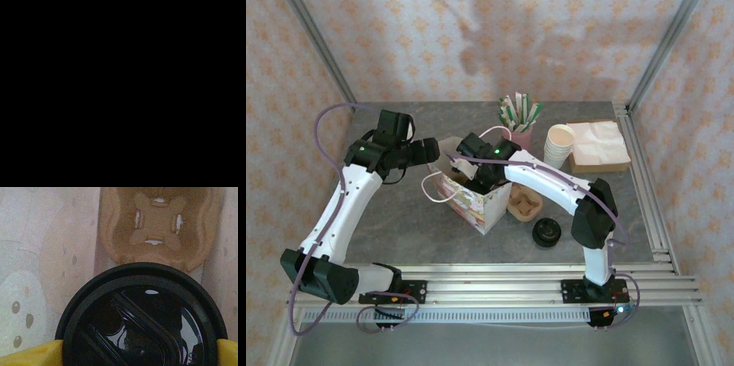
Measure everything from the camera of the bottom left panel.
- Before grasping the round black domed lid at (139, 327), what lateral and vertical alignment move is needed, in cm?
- Left by 0.1 cm; up by 1.0 cm
